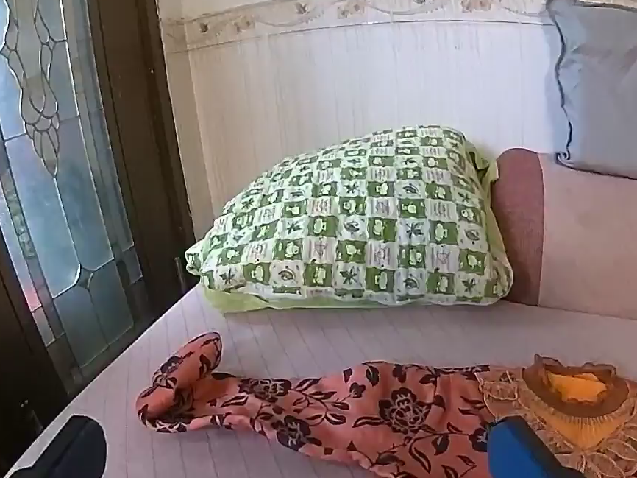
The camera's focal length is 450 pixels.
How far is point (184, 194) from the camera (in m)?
1.299
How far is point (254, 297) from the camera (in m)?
0.747
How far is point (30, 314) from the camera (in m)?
0.866
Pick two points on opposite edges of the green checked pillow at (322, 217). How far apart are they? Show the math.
Physical size ≈ 48.3 cm
Edge pixels: (216, 220), (491, 214)
Size in the image = √((491 − 216)² + (220 − 214)²) = 275 px
